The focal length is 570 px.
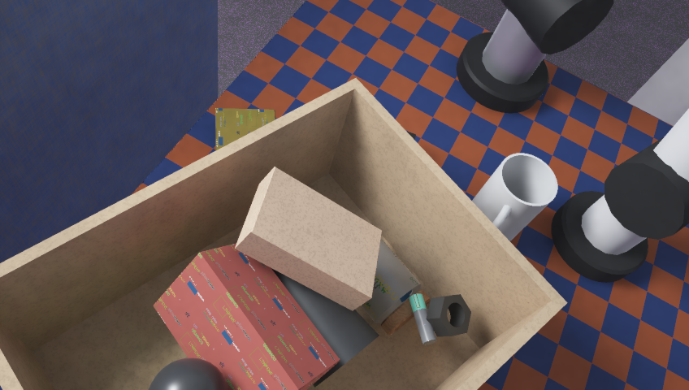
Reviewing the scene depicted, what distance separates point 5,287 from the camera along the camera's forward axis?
44.7 centimetres

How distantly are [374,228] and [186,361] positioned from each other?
0.212 metres

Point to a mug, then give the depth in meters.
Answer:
(524, 185), 0.706 meters

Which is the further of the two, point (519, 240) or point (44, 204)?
point (44, 204)

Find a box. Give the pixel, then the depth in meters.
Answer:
(311, 240), 0.497 meters

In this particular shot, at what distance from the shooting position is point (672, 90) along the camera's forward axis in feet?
4.796

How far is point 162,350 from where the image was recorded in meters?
0.588

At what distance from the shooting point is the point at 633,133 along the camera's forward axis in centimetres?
87.2

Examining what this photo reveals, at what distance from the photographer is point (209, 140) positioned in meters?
0.726

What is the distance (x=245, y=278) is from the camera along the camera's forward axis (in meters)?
0.477

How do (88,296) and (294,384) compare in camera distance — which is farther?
(88,296)

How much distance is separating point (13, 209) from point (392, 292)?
676 mm

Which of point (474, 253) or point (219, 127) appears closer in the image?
point (474, 253)

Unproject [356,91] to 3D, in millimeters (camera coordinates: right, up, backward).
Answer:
(12, 107, -590)

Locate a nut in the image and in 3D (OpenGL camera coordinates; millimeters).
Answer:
(457, 315), at (115, -123, -586)

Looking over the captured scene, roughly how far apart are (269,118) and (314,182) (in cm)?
10.0

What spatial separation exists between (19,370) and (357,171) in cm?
38.7

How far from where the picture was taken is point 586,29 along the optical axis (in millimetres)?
738

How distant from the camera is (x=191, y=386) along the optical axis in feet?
1.356

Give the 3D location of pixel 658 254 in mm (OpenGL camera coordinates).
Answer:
(421, -80, -769)

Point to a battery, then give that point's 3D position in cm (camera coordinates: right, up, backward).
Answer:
(422, 319), at (7.8, -12.5, -57.4)
